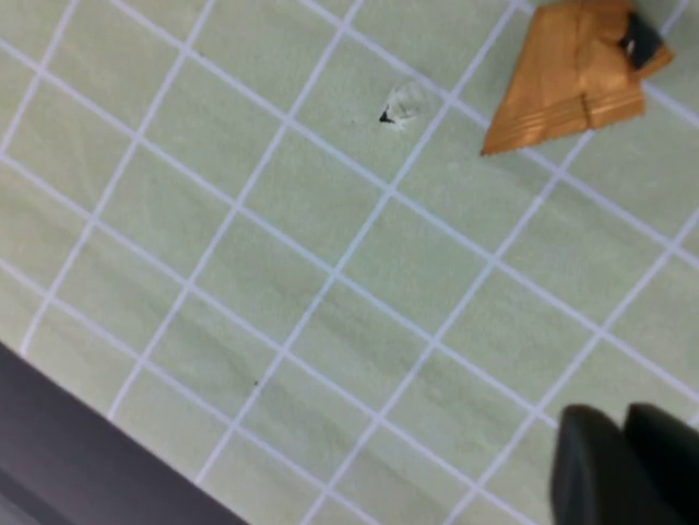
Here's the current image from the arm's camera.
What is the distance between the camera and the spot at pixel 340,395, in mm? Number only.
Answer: 271
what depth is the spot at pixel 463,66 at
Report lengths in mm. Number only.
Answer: 235
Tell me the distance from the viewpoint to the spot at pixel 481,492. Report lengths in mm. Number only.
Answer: 271
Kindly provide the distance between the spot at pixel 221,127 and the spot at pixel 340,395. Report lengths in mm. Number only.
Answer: 118
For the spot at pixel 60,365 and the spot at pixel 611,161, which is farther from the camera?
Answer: spot at pixel 60,365
